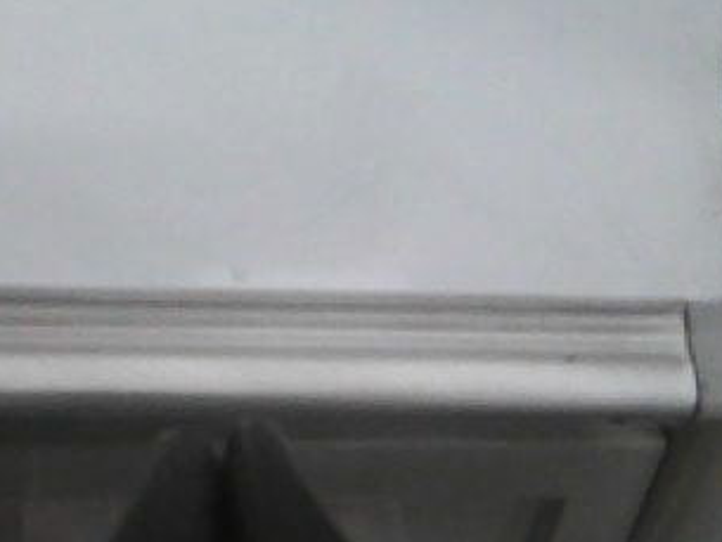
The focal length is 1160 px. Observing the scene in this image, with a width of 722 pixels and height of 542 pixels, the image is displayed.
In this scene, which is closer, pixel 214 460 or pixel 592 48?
pixel 214 460

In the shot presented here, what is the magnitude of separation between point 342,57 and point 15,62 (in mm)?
57

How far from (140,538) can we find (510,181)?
0.13 metres

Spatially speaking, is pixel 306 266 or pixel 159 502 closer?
pixel 159 502

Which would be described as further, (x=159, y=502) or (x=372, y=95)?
(x=372, y=95)

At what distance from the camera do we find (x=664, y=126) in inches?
8.47

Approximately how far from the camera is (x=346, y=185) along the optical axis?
205 millimetres

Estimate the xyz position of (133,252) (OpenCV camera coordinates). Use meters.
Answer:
(-0.039, -0.003, 0.197)

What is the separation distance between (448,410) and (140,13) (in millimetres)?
87

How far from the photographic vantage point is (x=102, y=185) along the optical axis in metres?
0.20

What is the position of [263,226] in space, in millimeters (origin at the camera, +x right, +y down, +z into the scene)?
(-17, -8, 202)

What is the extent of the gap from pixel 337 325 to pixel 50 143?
0.06 m

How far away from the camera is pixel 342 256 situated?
20.4cm

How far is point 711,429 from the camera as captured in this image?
0.720ft

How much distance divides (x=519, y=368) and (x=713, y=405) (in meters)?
0.03

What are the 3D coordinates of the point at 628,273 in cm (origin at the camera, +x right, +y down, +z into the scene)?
(4.7, 0.0, 21.3)

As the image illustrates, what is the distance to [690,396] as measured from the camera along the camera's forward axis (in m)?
0.21

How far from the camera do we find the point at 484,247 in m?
0.21

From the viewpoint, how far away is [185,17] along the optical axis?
19.9 cm

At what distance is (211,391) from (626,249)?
0.255ft

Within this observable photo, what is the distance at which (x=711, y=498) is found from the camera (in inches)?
9.76
